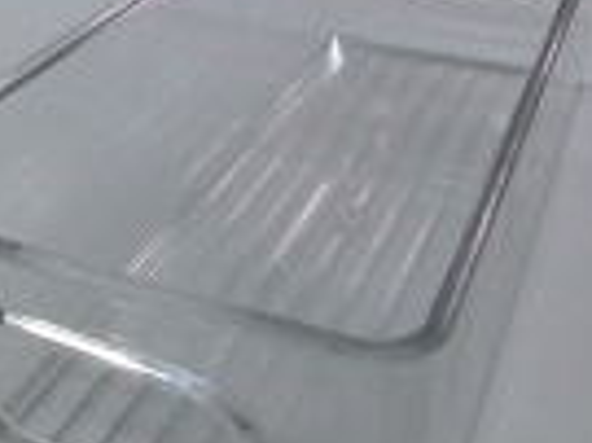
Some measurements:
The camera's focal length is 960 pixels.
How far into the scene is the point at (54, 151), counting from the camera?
It's 20.4cm away.
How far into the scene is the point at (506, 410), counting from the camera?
It's 22.4cm away.
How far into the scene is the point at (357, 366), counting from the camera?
It's 12.5cm away.
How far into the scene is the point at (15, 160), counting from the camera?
It's 19.0cm away.
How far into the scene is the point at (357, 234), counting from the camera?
It's 27.5cm away.
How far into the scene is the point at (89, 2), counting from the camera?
It's 41.1cm away.
